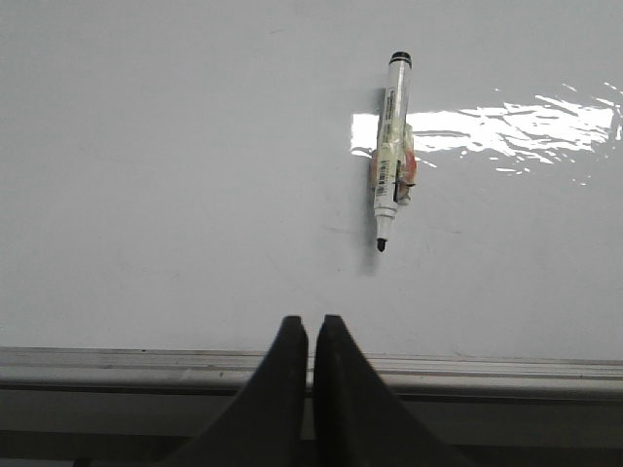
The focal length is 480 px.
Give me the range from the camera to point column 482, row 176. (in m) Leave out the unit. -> 0.323
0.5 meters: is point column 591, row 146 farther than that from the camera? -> no
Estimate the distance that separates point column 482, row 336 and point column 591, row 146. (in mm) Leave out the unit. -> 153
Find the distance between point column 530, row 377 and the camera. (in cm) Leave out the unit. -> 28.0
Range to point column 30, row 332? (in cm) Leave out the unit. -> 29.4
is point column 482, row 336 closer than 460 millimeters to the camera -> yes
